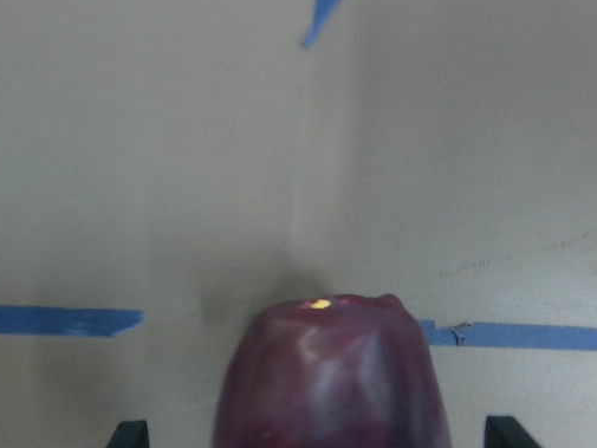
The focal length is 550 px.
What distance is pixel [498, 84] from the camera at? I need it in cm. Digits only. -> 20.8
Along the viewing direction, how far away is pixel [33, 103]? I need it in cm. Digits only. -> 17.2
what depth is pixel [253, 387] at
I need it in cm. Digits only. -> 16.8
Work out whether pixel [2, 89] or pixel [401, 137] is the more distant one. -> pixel [401, 137]
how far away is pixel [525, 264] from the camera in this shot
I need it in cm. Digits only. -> 22.0
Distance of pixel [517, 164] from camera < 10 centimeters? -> no
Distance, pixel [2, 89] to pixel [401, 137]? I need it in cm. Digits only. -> 13.5
